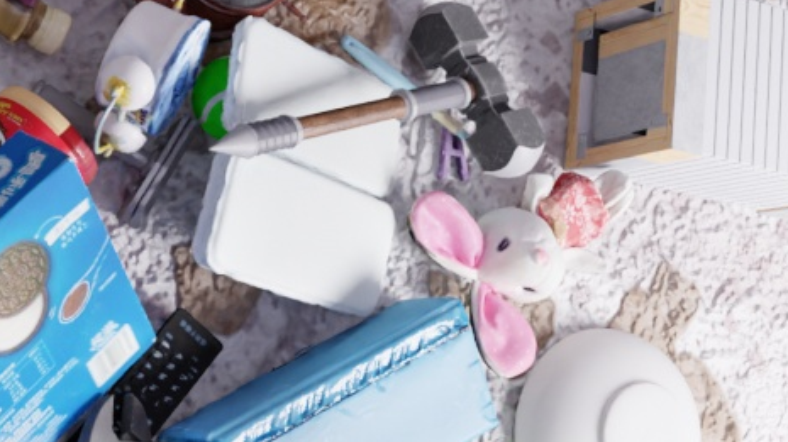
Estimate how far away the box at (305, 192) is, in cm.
114.1
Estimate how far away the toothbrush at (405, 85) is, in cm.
124.2
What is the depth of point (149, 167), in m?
1.087
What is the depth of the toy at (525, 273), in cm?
124.4
